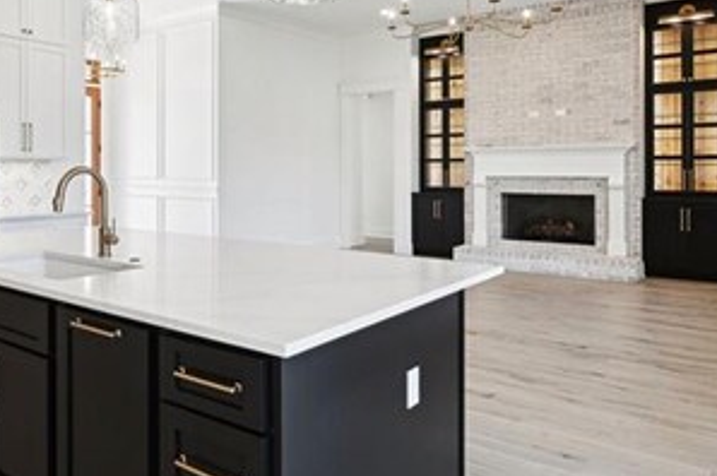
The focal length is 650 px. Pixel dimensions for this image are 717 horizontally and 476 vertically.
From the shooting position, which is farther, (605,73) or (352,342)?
(605,73)

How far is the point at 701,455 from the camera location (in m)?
3.27

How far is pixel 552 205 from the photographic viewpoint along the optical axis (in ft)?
28.4

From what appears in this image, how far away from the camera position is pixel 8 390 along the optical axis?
2.08m

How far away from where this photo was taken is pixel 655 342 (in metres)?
5.17

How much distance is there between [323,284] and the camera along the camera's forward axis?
6.57 feet

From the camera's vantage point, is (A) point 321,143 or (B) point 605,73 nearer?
(B) point 605,73

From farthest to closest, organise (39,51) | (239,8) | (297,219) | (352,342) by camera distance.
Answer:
(297,219), (239,8), (39,51), (352,342)

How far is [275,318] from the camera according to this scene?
5.19 feet

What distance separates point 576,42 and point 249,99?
387cm

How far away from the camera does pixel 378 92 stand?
957 centimetres

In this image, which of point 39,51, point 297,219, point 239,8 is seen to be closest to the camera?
point 39,51

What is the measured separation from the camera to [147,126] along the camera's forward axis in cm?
800

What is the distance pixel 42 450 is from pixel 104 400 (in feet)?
1.38

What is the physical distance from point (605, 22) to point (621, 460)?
6112 mm

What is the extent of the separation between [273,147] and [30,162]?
3.89m

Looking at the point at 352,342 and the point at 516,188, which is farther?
the point at 516,188

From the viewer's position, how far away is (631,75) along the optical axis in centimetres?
789

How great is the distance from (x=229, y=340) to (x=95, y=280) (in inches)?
31.1

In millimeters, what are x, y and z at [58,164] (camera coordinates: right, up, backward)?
(-2615, 634, -5267)

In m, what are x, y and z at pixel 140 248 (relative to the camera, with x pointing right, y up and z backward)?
(-0.93, -0.05, -2.65)

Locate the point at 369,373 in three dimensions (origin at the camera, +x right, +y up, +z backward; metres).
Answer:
(0.01, -0.35, -1.83)

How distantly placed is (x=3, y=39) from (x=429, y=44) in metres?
6.09
